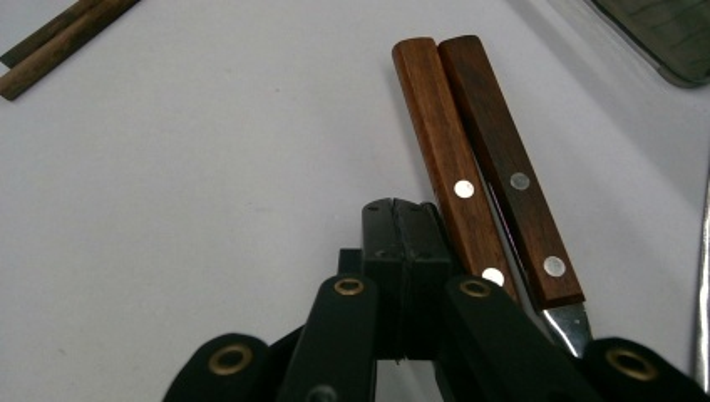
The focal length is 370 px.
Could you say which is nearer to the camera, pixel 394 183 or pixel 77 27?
pixel 394 183

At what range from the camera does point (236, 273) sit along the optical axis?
4.29 inches

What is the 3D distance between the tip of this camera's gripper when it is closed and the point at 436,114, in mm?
39

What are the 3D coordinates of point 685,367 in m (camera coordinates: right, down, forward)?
(0.088, 0.045, 0.097)

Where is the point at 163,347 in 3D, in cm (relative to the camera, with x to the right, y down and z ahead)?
(-5.4, 4.1, 10.1)

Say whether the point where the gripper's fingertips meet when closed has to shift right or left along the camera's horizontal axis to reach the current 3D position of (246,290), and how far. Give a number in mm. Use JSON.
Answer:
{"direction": "left", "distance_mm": 41}

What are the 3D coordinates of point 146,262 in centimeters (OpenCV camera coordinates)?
(-6.4, 1.9, 11.1)

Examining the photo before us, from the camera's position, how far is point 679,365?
0.097m

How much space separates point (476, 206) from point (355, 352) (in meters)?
0.069

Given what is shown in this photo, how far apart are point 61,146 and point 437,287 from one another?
0.454 ft

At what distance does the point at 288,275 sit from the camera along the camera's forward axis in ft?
0.356

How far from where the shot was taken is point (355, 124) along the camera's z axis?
0.129 meters

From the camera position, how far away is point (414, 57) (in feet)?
0.417

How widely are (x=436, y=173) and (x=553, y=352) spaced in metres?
0.069

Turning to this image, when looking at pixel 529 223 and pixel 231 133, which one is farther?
pixel 231 133

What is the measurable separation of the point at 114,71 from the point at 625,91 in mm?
194

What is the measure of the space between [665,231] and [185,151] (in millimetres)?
158

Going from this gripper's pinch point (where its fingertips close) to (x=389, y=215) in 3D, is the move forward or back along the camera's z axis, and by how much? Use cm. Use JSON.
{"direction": "back", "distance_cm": 2.3}

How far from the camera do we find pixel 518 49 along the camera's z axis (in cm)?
14.1

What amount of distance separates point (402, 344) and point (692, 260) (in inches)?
3.90

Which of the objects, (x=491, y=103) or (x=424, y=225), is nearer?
(x=424, y=225)

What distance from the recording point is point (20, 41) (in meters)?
0.148

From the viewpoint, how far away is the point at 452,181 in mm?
110

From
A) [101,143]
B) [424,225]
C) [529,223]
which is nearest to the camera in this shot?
[424,225]

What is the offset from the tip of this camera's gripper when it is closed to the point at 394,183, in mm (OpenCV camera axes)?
(4, -12, 7)

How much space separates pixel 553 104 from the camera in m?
0.131

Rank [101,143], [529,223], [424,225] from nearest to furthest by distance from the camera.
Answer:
[424,225] → [529,223] → [101,143]
